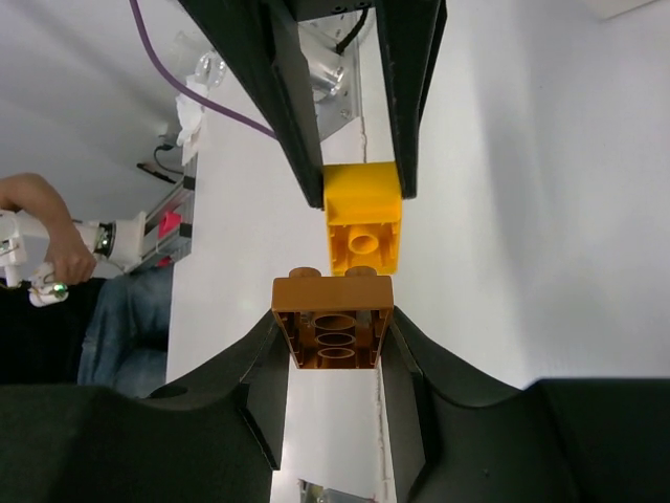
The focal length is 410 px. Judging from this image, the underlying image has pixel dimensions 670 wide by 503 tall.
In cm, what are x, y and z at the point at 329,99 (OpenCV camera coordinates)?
(-1.7, -20.4, 53.2)

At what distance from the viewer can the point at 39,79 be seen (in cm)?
104.3

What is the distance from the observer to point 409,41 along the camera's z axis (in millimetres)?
120

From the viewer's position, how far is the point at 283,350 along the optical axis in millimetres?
121

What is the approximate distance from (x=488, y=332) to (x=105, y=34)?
1.067 meters

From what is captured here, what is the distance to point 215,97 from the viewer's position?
88.4cm

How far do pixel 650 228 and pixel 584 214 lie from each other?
0.133 feet

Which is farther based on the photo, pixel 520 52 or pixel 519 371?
pixel 520 52

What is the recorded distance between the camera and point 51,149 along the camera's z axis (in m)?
1.310

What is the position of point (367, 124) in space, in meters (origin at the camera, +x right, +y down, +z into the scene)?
(0.030, -0.155, 0.481)

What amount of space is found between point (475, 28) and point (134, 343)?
1.042 m

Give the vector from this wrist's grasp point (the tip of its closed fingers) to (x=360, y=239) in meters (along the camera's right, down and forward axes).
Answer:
(0.011, -0.029, 0.037)

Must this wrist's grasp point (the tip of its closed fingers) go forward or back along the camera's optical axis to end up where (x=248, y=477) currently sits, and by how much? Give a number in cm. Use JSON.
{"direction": "back", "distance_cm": 7.2}

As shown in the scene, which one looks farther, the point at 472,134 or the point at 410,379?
the point at 472,134

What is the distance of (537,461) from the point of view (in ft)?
0.132

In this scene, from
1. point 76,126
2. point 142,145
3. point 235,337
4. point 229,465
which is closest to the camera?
point 229,465

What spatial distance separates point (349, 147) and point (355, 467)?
351 mm

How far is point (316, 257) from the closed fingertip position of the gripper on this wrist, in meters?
0.361

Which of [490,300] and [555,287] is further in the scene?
[490,300]

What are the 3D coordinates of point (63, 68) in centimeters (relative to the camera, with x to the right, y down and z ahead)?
(-70.2, -47.3, 102.4)

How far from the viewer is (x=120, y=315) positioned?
1062 millimetres

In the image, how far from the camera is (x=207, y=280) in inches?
30.00

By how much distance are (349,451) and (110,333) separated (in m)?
0.867

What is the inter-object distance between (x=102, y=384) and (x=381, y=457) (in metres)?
0.887

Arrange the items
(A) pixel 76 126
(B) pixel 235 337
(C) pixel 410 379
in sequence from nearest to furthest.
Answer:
(C) pixel 410 379, (B) pixel 235 337, (A) pixel 76 126

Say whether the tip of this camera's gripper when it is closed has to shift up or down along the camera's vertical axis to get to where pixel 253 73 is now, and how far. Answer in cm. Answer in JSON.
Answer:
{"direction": "up", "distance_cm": 7.9}

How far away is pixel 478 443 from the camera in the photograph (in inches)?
1.94
